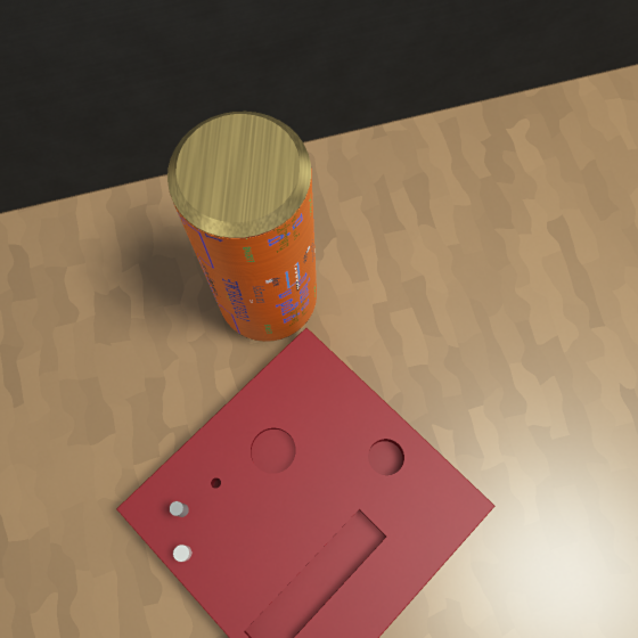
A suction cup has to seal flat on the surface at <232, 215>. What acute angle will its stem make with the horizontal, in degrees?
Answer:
around 89 degrees
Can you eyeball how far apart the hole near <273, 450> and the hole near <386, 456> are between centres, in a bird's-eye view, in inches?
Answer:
around 2 inches
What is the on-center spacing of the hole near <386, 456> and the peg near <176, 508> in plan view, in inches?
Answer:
around 4 inches
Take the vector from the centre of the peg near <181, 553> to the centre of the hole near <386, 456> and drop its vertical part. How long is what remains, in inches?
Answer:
around 4 inches
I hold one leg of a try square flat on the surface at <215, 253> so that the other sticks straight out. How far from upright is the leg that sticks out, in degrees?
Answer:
around 90 degrees
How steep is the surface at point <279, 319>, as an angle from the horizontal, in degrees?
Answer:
around 90 degrees
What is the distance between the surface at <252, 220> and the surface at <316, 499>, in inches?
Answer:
around 6 inches
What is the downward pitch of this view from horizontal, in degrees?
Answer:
around 71 degrees
